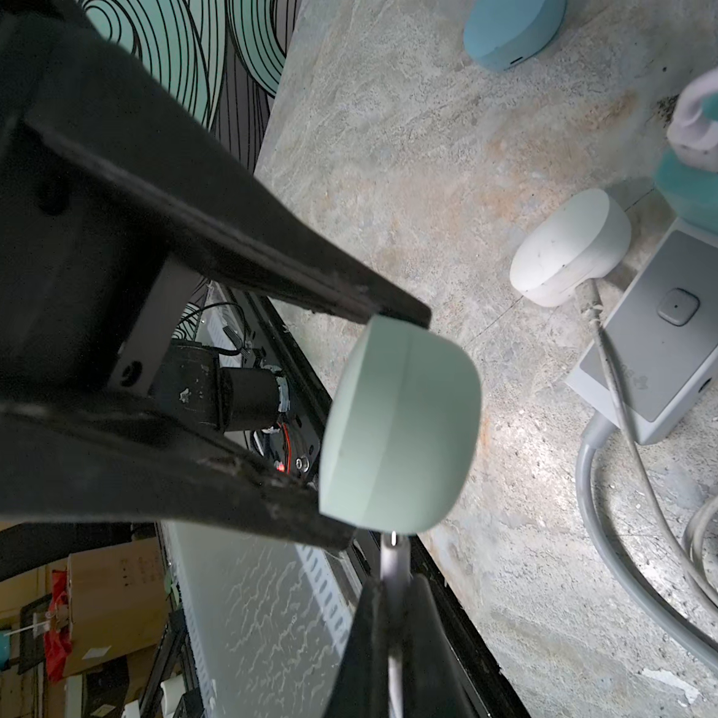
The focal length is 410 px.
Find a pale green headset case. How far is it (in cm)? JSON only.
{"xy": [401, 433], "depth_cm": 7.0}
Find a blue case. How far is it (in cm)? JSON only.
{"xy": [514, 31], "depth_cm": 23.9}
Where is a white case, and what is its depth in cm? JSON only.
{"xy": [569, 255], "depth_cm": 19.8}
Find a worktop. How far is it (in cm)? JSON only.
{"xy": [425, 160], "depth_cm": 31.7}
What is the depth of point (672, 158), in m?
0.13
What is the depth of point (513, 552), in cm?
24.8
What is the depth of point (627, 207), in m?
0.21
